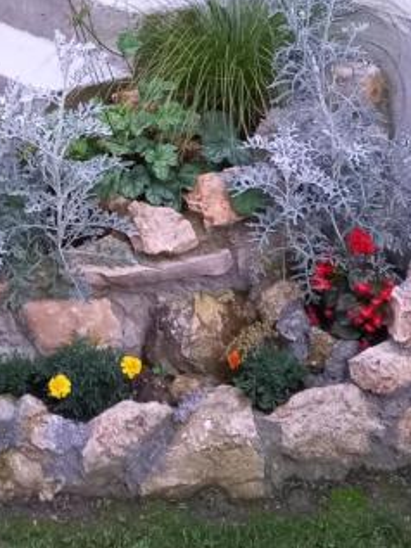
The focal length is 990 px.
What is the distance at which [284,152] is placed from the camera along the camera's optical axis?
9.31 feet

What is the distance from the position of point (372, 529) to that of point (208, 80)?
144cm

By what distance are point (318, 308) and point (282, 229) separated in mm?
260

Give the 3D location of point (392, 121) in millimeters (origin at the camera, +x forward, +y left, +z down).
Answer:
(3230, -602, -493)

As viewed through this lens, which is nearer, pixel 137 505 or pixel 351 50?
pixel 137 505

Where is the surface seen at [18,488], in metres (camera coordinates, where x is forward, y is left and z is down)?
(2.57, 0.48, 0.55)

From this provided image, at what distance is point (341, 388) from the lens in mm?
2716

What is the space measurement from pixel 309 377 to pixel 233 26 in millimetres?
1176

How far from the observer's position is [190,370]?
116 inches

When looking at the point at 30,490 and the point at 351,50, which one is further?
the point at 351,50

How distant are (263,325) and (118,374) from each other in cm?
46

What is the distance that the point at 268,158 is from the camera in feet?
9.95

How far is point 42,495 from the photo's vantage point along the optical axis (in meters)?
2.58

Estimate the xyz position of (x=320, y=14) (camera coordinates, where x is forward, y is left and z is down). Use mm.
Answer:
(3132, -366, -824)

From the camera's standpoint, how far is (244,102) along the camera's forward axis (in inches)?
124

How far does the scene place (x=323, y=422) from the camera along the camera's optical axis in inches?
105

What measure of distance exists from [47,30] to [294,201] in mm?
1535

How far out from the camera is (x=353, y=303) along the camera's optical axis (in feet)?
9.65

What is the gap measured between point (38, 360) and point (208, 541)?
69 centimetres

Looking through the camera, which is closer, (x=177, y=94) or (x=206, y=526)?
(x=206, y=526)

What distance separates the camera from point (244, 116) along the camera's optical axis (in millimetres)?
3153
